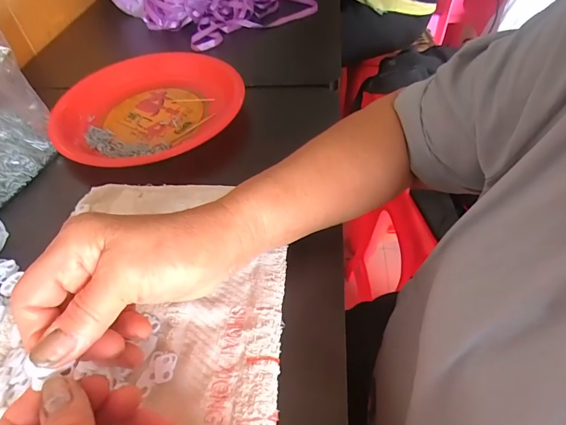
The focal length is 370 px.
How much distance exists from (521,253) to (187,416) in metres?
0.22

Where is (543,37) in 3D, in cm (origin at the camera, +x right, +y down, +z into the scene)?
(15.9, -10.6, 22.8)

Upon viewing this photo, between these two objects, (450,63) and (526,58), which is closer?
(526,58)

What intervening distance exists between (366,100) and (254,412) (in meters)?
0.89

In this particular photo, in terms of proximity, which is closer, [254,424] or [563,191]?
[563,191]

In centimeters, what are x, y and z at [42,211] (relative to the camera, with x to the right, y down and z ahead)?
(-25.1, -0.1, 39.2)

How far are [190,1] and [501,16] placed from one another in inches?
46.49

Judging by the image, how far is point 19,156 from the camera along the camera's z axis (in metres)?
0.40

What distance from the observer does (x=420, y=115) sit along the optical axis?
30.4 cm

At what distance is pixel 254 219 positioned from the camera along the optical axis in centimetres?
23.8

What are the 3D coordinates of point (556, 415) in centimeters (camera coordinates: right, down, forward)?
(12.3, 9.1, 16.8)

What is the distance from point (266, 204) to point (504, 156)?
16.1 cm

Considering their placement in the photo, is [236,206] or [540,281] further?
[236,206]

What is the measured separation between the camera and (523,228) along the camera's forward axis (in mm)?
215

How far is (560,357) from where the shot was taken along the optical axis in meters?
0.17

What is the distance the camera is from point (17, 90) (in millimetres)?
412

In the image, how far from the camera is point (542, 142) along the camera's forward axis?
218 mm

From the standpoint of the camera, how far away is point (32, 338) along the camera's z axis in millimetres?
196

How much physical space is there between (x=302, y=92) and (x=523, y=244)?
35.1 centimetres

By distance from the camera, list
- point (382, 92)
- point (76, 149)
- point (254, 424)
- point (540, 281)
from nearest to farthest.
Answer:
point (540, 281) < point (254, 424) < point (76, 149) < point (382, 92)

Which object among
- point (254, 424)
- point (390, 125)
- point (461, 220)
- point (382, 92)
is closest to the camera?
point (254, 424)

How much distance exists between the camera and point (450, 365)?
8.79 inches

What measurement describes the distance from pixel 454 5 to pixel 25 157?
65.68 inches
